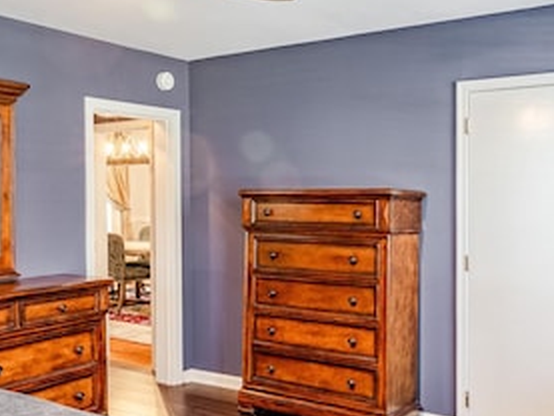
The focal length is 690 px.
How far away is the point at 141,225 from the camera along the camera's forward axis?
9.95m

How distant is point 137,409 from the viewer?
453 centimetres

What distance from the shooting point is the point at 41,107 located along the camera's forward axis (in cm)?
420

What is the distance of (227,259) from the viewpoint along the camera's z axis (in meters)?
5.07

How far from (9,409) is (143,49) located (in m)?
3.30

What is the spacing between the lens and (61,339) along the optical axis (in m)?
3.73

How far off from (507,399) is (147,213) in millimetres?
6945

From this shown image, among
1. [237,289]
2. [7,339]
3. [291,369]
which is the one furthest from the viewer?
[237,289]

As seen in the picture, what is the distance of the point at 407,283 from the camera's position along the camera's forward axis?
4.02 metres

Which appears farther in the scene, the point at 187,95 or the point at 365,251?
the point at 187,95

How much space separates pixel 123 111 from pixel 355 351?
225 centimetres

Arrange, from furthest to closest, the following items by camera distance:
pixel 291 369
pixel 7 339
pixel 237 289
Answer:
pixel 237 289 > pixel 291 369 > pixel 7 339

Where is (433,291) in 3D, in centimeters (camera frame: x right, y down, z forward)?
(96, 51, 414)

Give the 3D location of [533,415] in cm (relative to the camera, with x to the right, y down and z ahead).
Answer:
(144, 116, 380)

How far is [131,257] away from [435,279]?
5.40m

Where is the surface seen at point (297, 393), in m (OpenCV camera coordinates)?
(0.12, 1.11, 4.11)

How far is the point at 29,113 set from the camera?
413 cm

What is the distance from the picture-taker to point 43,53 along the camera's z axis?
4212mm

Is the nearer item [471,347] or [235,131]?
[471,347]

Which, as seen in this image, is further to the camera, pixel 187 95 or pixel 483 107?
pixel 187 95

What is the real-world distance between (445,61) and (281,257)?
60.6 inches

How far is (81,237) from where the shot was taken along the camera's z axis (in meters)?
4.44

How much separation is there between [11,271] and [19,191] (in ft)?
1.54
